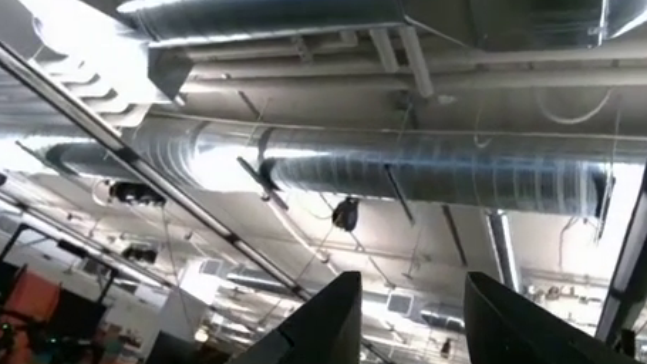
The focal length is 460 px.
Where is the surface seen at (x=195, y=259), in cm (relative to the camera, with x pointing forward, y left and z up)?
(559.8, 149.2, -92.5)

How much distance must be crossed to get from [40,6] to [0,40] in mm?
272

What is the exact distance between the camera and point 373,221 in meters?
4.311

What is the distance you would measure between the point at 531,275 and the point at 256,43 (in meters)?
3.184

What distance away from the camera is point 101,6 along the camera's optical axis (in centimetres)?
256.2

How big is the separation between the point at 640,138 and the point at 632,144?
64 millimetres

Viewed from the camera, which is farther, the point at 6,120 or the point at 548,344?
the point at 6,120

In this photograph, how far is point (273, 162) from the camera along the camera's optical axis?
11.215 ft

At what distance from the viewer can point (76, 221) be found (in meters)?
5.933

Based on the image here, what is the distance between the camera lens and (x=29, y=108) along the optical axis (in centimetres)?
427.1

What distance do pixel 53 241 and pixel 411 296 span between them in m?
4.155

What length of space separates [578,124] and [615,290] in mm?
954

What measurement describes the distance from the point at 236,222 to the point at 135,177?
4.227 feet

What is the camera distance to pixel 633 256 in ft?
6.525

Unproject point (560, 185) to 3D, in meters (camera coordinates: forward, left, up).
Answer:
(2.391, -1.301, -0.016)

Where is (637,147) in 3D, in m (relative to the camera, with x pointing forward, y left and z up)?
(2.206, -1.618, 0.185)

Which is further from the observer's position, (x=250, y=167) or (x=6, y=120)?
(x=6, y=120)

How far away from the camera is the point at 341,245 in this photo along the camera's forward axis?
4.888 m

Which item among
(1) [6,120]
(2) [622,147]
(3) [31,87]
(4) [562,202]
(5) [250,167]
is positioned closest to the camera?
(2) [622,147]

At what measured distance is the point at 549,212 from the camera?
2.572m

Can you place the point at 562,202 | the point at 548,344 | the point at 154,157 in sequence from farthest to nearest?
the point at 154,157, the point at 562,202, the point at 548,344

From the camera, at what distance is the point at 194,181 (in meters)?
3.958

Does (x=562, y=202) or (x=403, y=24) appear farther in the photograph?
(x=562, y=202)
